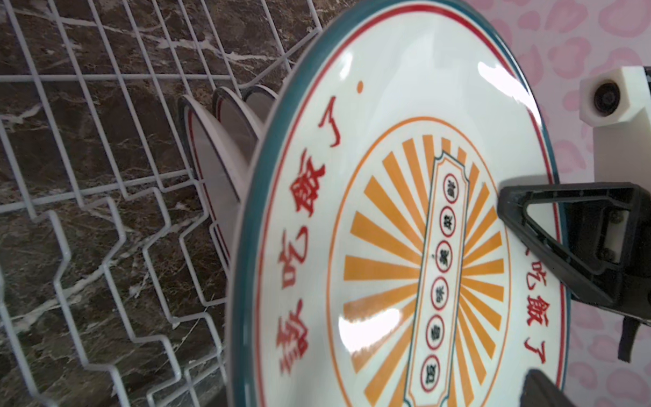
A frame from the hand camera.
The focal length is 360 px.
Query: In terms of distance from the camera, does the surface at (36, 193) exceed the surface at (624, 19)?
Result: no
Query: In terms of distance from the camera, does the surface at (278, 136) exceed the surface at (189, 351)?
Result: no
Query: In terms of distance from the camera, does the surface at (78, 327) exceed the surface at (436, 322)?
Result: yes
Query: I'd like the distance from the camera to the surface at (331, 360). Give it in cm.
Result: 10.6 centimetres
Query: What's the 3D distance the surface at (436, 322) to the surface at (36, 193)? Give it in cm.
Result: 28.4 centimetres
